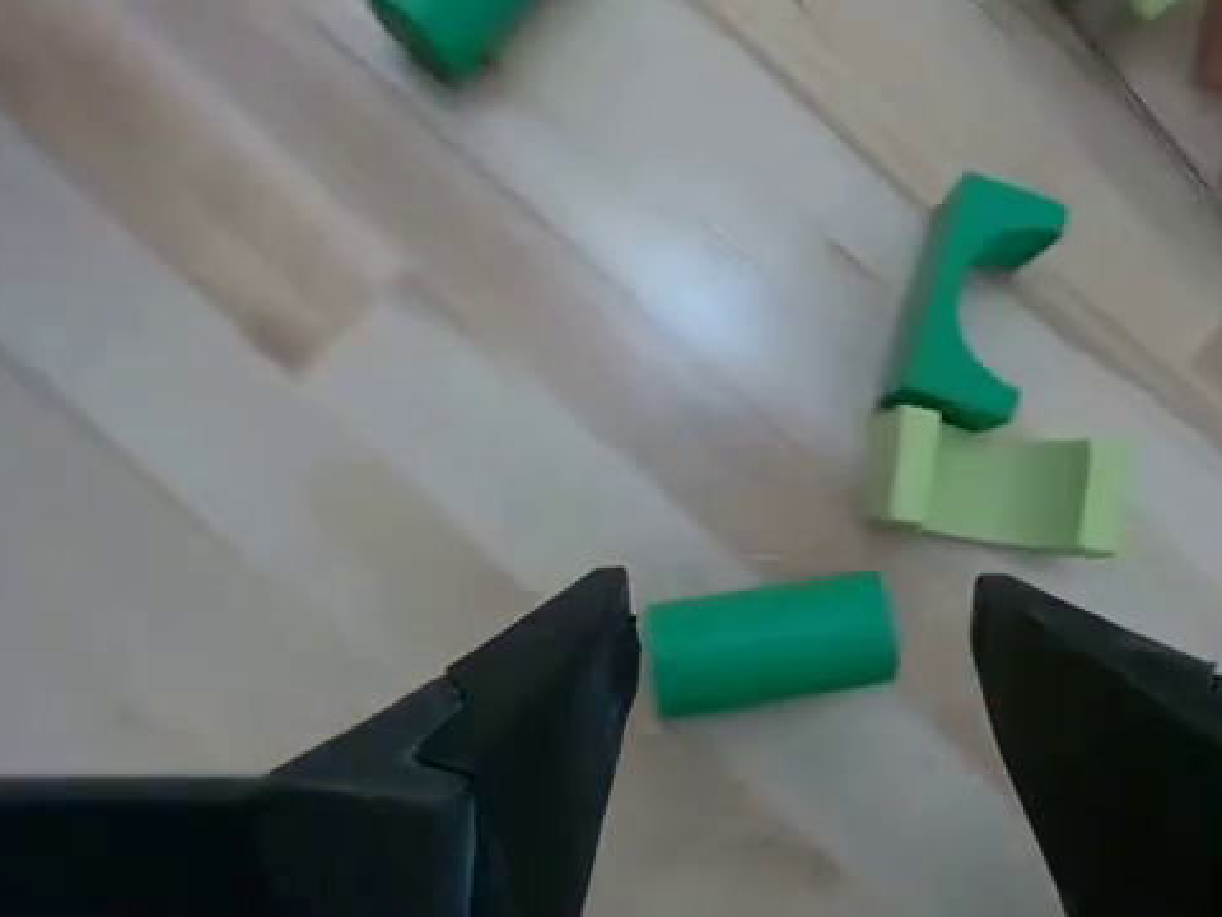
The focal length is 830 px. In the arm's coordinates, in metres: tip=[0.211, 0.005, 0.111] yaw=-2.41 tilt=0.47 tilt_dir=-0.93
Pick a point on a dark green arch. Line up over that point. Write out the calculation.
Dark green arch: pixel (940, 312)
Spot straight below the gripper: (758, 583)
Offset right in the image ≈ 0.046 m
Offset up in the image ≈ 0.069 m
Image right, in the arm's axes = (cos(yaw), sin(yaw)) = (cos(-2.41), sin(-2.41)) = (-0.744, -0.668)
Image up, in the arm's axes = (-sin(yaw), cos(yaw)) = (0.668, -0.744)
Move = offset right × image right + offset up × image up = 0.046 × (-0.744, -0.668) + 0.069 × (0.668, -0.744) = (0.012, -0.082) m
New position = tip + move = (0.211, 0.005) + (0.012, -0.082) = (0.223, -0.077) m
Length of the move = √(0.012² + (-0.082)²) = 0.083 m
Lined up to begin with (within 0.02 m)? 0.083 ≥ 0.02, so no
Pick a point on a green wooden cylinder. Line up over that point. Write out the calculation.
Green wooden cylinder: pixel (770, 645)
Spot straight below the gripper: (758, 583)
Offset right in the image ≈ 0.002 m
Offset up in the image ≈ -0.015 m
Image right, in the arm's axes = (cos(yaw), sin(yaw)) = (cos(-2.41), sin(-2.41)) = (-0.744, -0.668)
Image up, in the arm's axes = (-sin(yaw), cos(yaw)) = (0.668, -0.744)
Move = offset right × image right + offset up × image up = 0.002 × (-0.744, -0.668) + (-0.015) × (0.668, -0.744) = (-0.012, 0.010) m
New position = tip + move = (0.211, 0.005) + (-0.012, 0.010) = (0.199, 0.015) m
Length of the move = √((-0.012)² + 0.010²) = 0.016 m
Lined up to begin with (within 0.02 m)? 0.016 < 0.02, so yes
